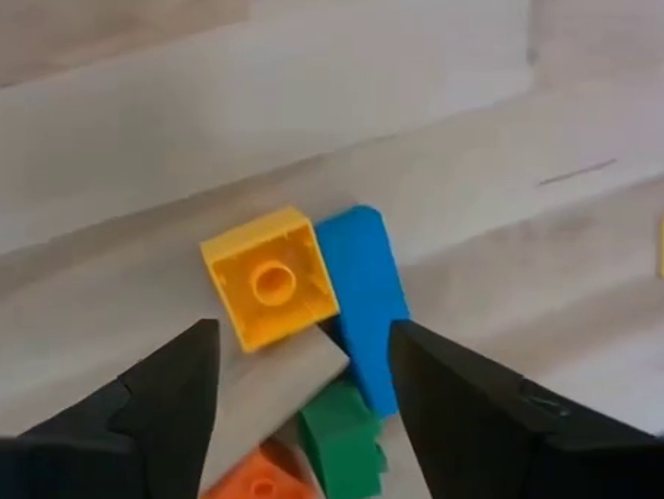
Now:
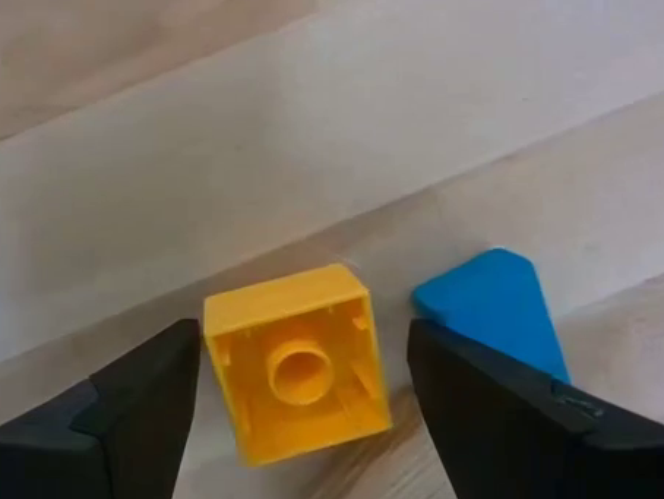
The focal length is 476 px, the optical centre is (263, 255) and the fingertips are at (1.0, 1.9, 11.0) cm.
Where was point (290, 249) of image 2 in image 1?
[221, 189]
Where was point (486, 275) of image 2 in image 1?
[355, 225]
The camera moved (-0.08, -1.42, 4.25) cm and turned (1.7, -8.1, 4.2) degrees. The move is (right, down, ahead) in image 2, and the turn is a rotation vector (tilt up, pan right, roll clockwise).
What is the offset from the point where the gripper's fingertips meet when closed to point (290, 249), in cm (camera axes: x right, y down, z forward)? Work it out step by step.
Match in image 1: (221, 189)
Lens distortion: small
Without the rotation = (221, 189) rotated by (-1.7, 8.1, -4.2) degrees = (284, 204)
Disparity in y = 204 − 249 = -45 px
Pixels from centre = 204 − 255 = -51 px
Depth = (focal length × move down − pixels from centre × move ahead) / disparity = (476 × (-1.42) − (-51) × 4.25) / (-45) = (-675.92 − (-216.75)) / (-45) = -459.17 / (-45) = 10.2 cm
Right of the camera = (x − centre x) × depth / focal length = (290 − 263) × 10.2 / 476 = 0.6 cm
Down from the camera = (y − centre y) × depth / focal length = (249 − 255) × 10.2 / 476 = -0.1 cm
Offset = (right, down, depth) − fingertips = (0.6, -0.1, 10.2) − (1.0, 1.9, 11.0) = (-0.4, -2.0, -0.8) cm
Between the fingers? no
